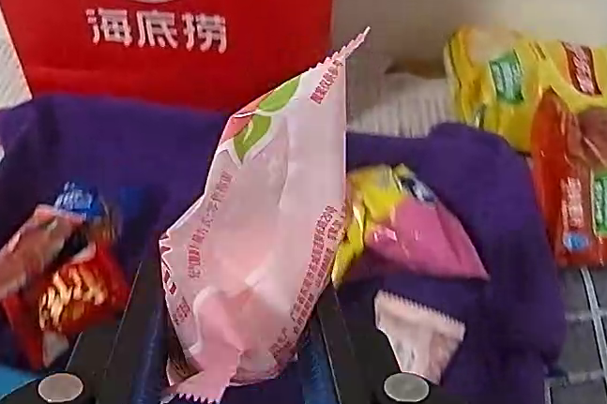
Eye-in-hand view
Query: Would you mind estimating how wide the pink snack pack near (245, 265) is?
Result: roughly 1.0 inches
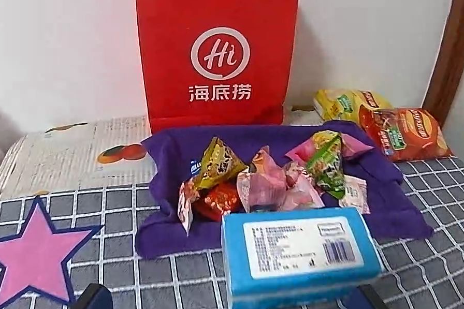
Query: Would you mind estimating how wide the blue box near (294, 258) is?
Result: roughly 3.8 inches
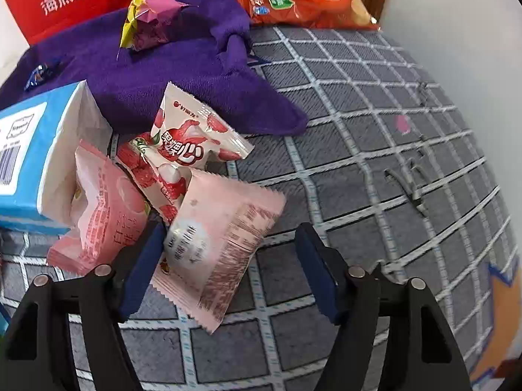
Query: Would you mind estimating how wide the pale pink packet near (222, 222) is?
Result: roughly 1.7 inches
